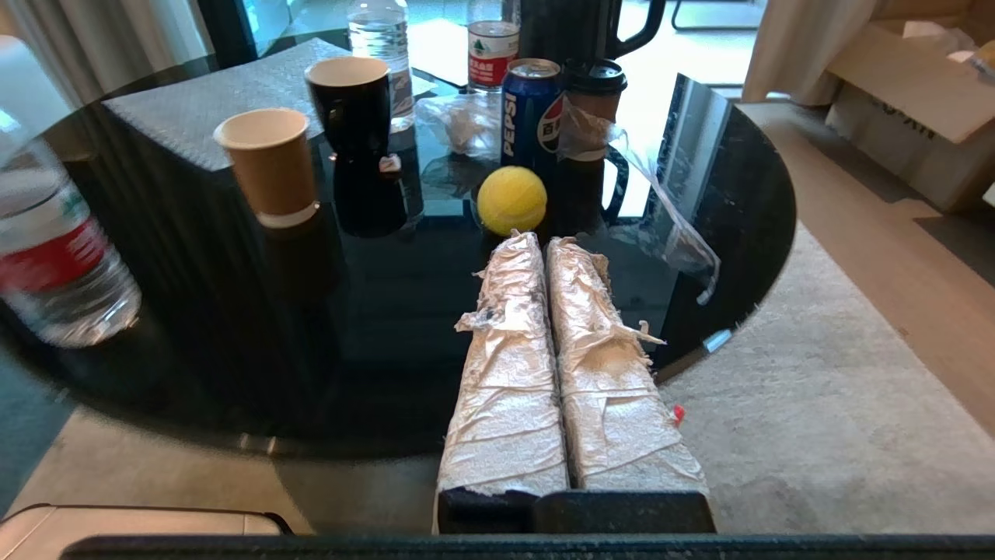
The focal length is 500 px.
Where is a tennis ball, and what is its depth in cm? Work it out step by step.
Position in the image: (511, 200)
Endpoints: (477, 207), (545, 192)
Size in pixels = sqrt((545 - 477)**2 + (207 - 192)**2) = 70 px
Physical size ~ 6.6 cm
Distance from the camera = focal length * physical size / size in pixels = 500 * 6.6 / 70 = 47.1 cm
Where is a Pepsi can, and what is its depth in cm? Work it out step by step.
Position in the image: (531, 117)
Endpoints: (502, 119), (559, 122)
Size in pixels = sqrt((559 - 502)**2 + (122 - 119)**2) = 57 px
Physical size ~ 6.2 cm
Distance from the camera = focal length * physical size / size in pixels = 500 * 6.2 / 57 = 54.4 cm
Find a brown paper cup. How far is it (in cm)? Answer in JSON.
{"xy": [270, 166], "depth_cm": 44.9}
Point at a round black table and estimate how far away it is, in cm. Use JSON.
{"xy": [745, 195], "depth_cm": 56.0}
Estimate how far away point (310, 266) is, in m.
0.458
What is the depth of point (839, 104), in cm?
162.9
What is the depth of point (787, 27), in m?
1.540
